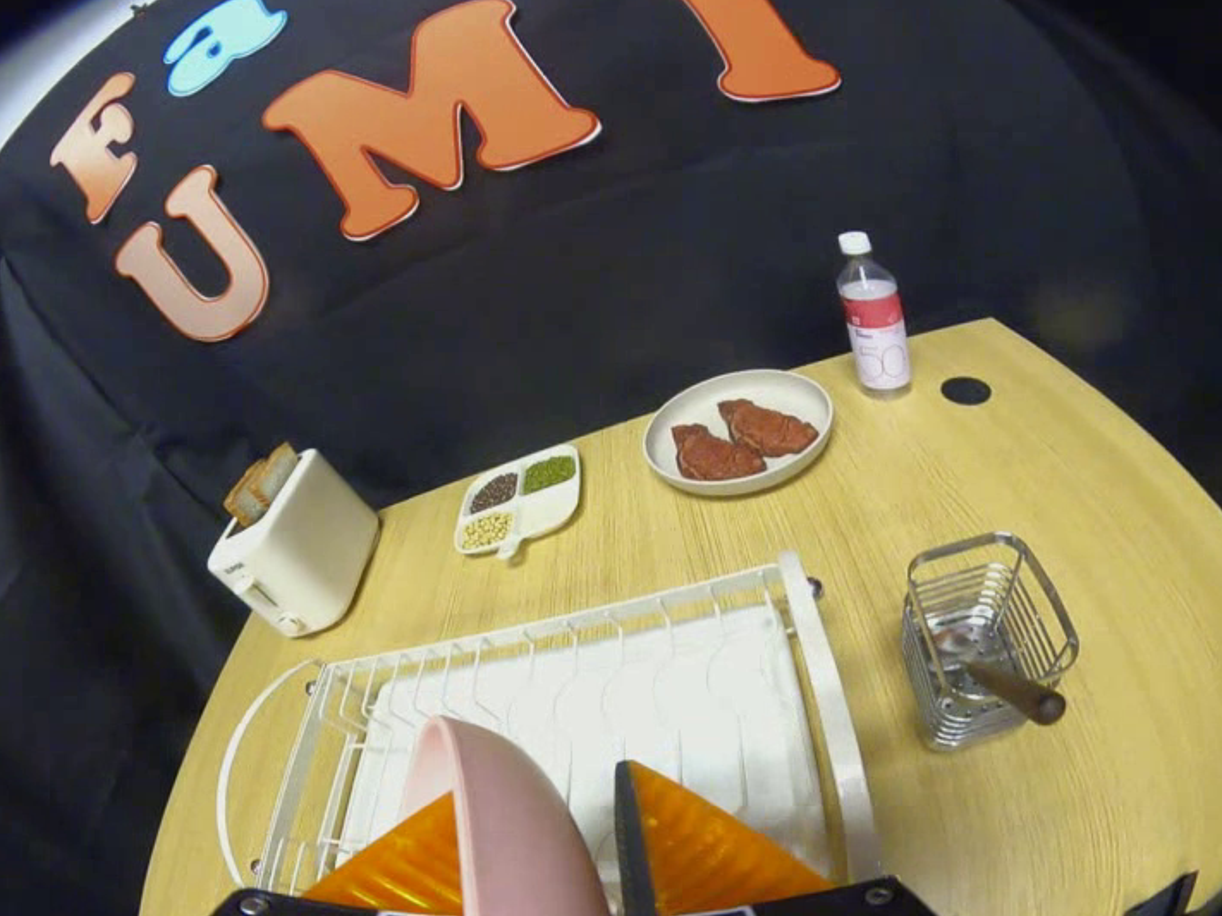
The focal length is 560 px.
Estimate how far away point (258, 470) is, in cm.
59.7
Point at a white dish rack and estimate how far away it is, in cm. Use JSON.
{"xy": [631, 707], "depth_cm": 36.5}
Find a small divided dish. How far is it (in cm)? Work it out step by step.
Position in the image: (519, 500)
Edges: (454, 537), (580, 474)
Apparent size = √((580 - 454)² + (537 - 474)²) = 141 px
Actual size ≈ 16.4 cm
Distance from the camera = focal length · actual size / apparent size = 560 · 16.4 / 141 = 65.1 cm
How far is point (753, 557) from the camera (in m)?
0.43
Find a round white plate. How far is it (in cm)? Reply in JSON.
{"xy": [738, 430], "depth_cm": 54.4}
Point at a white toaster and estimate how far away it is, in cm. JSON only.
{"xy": [296, 549], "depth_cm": 57.0}
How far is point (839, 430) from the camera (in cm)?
49.8
